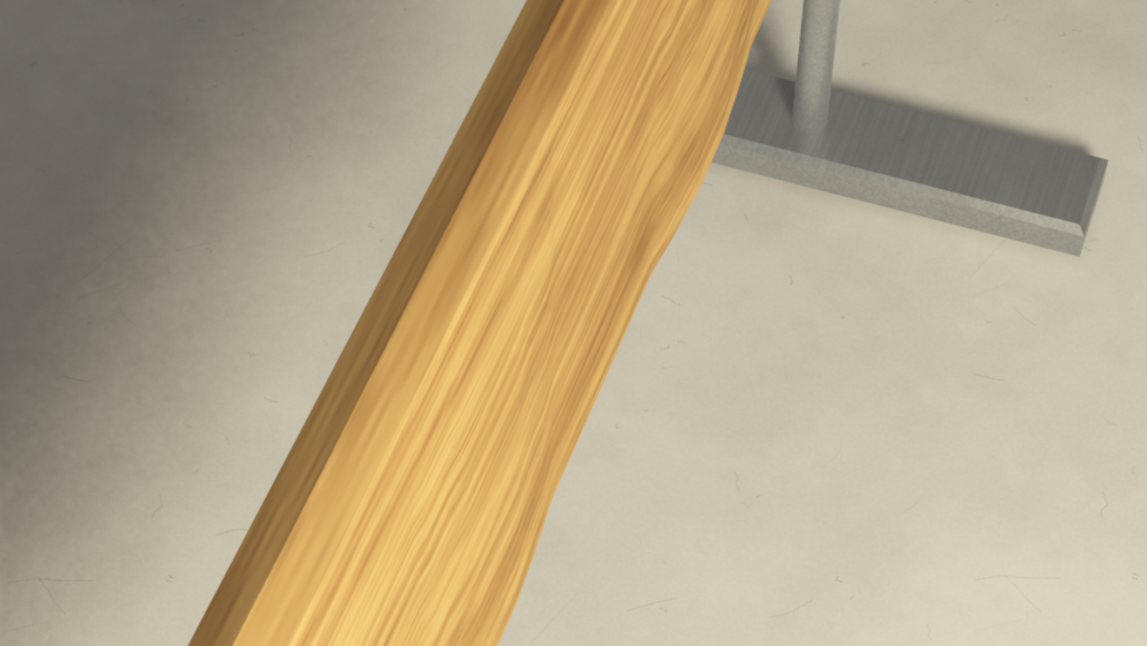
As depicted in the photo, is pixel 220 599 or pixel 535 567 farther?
pixel 535 567

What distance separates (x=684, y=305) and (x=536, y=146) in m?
0.296

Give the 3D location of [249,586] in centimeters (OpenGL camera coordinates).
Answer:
(-4.6, -3.8, -42.3)

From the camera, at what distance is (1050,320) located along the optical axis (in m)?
0.775

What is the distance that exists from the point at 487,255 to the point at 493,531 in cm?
6.2

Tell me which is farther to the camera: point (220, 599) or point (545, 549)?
point (545, 549)

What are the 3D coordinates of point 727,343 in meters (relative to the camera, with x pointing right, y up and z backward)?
(0.040, -0.005, -0.768)

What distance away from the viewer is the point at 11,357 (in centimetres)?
76.2

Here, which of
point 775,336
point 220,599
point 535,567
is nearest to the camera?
point 220,599

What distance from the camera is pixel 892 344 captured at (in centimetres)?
76.9

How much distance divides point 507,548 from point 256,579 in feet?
0.342

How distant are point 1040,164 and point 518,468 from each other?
1.039 ft

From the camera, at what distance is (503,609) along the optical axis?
1.736 feet

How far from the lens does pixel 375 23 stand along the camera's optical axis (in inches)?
33.29

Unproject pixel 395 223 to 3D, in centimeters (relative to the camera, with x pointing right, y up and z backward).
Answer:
(-4.8, 2.7, -79.5)

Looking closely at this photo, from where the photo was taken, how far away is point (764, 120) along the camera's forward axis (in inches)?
31.70

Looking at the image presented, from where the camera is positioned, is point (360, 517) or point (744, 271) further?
point (744, 271)

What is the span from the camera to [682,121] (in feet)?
1.906

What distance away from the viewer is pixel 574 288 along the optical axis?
532mm

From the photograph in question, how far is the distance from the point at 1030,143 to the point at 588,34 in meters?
0.323

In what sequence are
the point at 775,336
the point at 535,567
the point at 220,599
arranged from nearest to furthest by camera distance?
the point at 220,599 < the point at 535,567 < the point at 775,336

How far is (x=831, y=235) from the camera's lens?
2.604 feet
